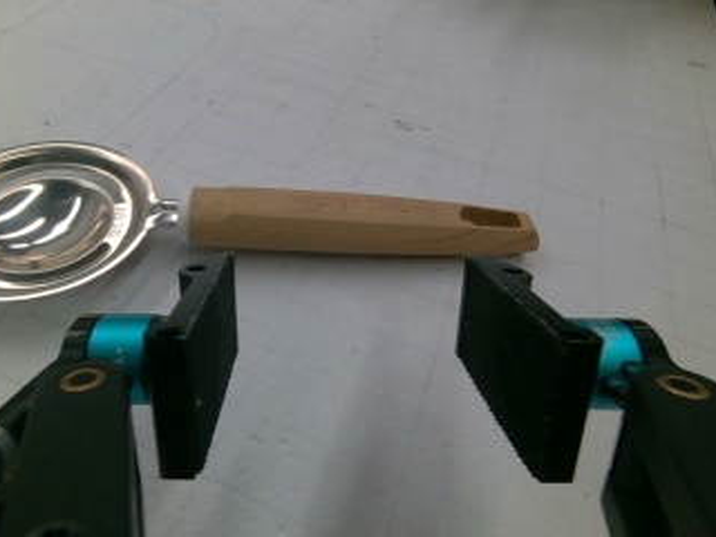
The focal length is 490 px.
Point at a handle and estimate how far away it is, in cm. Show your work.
Pixel: (258, 218)
Endpoints: (191, 215), (535, 231)
Size in pixels = √((535 - 191)² + (231 - 215)²) = 344 px
Physical size ≈ 11.7 cm
Depth = focal length × physical size / size in pixels = 490 × 11.7 / 344 = 16.7 cm
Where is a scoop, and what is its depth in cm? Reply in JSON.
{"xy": [30, 222], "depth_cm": 15.9}
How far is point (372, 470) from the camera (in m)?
0.127
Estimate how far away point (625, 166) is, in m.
0.217
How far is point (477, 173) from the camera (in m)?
0.207
